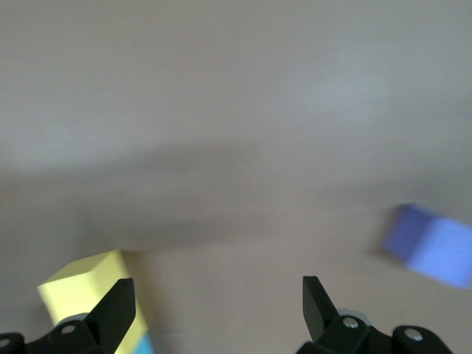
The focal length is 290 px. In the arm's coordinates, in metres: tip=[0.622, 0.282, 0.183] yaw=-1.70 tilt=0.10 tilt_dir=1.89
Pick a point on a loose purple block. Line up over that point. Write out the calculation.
Loose purple block: pixel (431, 243)
Going straight down, the gripper lands at: (241, 203)
Error right in the image ≈ 0.193 m
Error up in the image ≈ -0.025 m
Image right, in the arm's axes = (cos(yaw), sin(yaw)) = (cos(-1.70), sin(-1.70)) = (-0.129, -0.992)
Image up, in the arm's axes = (-sin(yaw), cos(yaw)) = (0.992, -0.129)
Move = error right * image right + error up * image up = 0.193 * (-0.129, -0.992) + (-0.025) * (0.992, -0.129) = (-0.050, -0.188) m
Goal = tip + move = (0.622, 0.282) + (-0.050, -0.188) = (0.572, 0.094) m
Length of the move = sqrt((-0.050)^2 + (-0.188)^2) = 0.195 m
Lined up before moving (within 0.02 m)? 0.195 >= 0.02, so no
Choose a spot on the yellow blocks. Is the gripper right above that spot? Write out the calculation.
Yellow blocks: pixel (88, 294)
Going straight down, the gripper lands at: (241, 203)
Error right in the image ≈ -0.162 m
Error up in the image ≈ -0.087 m
Image right, in the arm's axes = (cos(yaw), sin(yaw)) = (cos(-1.70), sin(-1.70)) = (-0.129, -0.992)
Image up, in the arm's axes = (-sin(yaw), cos(yaw)) = (0.992, -0.129)
Move = error right * image right + error up * image up = -0.162 * (-0.129, -0.992) + (-0.087) * (0.992, -0.129) = (-0.065, 0.172) m
Goal = tip + move = (0.622, 0.282) + (-0.065, 0.172) = (0.557, 0.454) m
Length of the move = sqrt((-0.065)^2 + 0.172^2) = 0.184 m
Lined up (within 0.02 m)? 0.184 >= 0.02, so no
